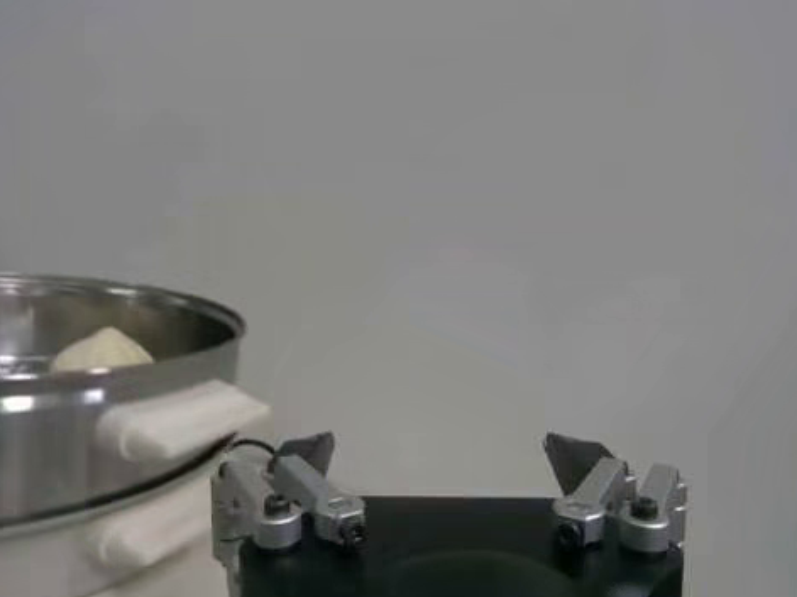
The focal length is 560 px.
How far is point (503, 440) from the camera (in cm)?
54.3
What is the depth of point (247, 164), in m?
0.641
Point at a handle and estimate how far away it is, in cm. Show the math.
Position in the image: (156, 428)
Endpoints: (98, 444), (260, 402)
Size in the image = √((260 − 98)² + (444 − 402)²) = 167 px
Physical size ≈ 8.7 cm
Distance = focal length × physical size / size in the image = 560 × 8.7 / 167 = 29.2 cm
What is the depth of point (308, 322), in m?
0.625
